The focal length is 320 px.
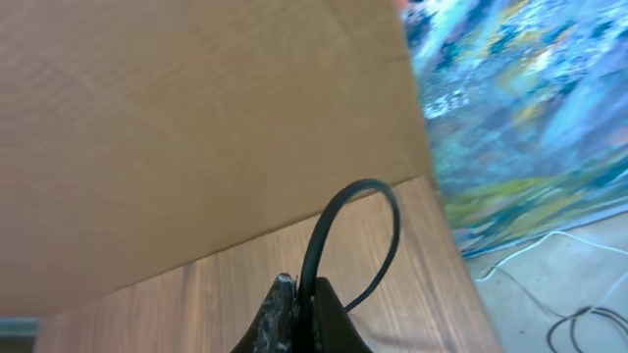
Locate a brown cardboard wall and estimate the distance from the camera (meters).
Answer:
(196, 117), 0.258 meters

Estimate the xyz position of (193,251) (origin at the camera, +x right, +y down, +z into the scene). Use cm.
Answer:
(-18.4, 12.0, 49.7)

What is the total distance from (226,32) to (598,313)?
4.054 feet

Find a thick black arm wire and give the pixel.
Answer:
[324, 230]

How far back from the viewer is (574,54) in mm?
313

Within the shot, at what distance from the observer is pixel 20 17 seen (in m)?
0.17

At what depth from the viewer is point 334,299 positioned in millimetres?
76

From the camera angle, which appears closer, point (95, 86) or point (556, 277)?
point (95, 86)

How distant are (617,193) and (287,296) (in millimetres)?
1040

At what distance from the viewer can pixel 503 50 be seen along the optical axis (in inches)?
11.31

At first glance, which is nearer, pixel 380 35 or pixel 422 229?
pixel 380 35

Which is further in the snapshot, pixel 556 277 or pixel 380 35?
pixel 556 277

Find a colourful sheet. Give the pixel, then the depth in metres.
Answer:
(531, 108), 0.377 metres

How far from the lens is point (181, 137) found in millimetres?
274

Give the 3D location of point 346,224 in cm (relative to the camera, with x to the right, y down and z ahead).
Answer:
(5.0, 6.9, 45.1)

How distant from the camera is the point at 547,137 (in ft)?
1.49

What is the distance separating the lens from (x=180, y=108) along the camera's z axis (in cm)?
24.6

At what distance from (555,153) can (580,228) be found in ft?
2.35

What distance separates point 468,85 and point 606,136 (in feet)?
1.14

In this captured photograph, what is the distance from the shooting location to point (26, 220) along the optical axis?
0.33 metres
